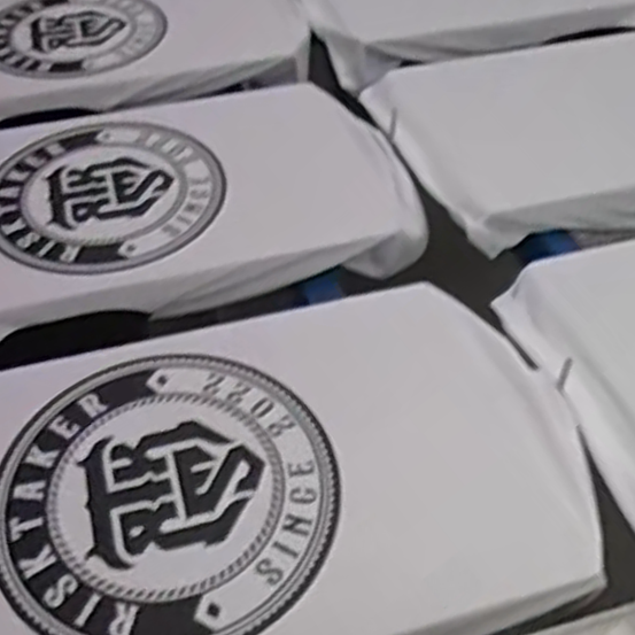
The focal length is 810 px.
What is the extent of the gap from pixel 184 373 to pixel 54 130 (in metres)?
0.58

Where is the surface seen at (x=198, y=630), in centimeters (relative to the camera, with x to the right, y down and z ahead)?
(-10.7, 27.9, 72.7)

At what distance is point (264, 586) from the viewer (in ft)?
2.48

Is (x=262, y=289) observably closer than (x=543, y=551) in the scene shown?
No

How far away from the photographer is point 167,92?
141.9 centimetres

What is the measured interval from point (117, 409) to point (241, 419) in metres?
0.14

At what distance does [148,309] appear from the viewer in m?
1.06

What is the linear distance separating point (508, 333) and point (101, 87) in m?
0.85

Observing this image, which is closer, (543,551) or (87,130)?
(543,551)

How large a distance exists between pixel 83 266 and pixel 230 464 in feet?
1.26

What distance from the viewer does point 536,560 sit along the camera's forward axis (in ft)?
3.02

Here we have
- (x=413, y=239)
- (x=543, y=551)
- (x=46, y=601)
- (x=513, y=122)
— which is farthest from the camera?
(x=513, y=122)

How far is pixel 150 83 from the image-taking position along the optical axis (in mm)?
1421

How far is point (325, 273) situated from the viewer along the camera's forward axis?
1118 mm

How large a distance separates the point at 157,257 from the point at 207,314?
0.10 meters

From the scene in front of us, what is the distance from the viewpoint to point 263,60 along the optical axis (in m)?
1.46

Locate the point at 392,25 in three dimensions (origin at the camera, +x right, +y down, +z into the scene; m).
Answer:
(0.139, -0.544, 1.491)

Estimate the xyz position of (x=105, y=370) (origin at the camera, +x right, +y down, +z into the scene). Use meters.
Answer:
(-0.247, 0.061, 0.931)

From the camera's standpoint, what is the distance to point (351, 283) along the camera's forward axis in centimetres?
115.4

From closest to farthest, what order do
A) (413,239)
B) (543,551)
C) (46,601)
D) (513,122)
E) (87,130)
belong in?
(46,601) → (543,551) → (413,239) → (87,130) → (513,122)

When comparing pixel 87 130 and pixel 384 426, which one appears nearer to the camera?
pixel 384 426

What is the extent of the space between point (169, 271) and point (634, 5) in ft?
3.62

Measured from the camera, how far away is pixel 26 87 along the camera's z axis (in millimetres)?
1403
